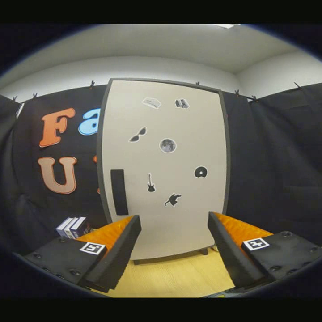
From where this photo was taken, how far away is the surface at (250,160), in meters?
1.096 m.
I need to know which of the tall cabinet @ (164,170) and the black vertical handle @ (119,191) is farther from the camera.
The tall cabinet.
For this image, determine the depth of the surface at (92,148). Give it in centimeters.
87.0 cm.
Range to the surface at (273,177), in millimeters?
968 mm.
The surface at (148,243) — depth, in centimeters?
38.2 cm.
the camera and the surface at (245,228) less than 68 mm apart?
Nope.
